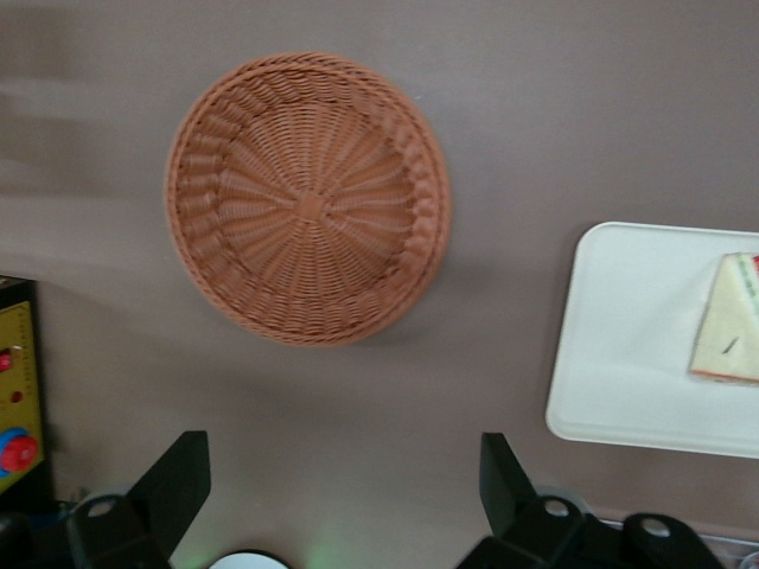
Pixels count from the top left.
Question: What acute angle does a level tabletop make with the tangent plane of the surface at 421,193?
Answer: about 55 deg

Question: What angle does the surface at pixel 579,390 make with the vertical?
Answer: about 90 deg

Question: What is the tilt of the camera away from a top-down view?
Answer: about 16 deg

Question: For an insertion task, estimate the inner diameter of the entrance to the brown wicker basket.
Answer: about 11 inches

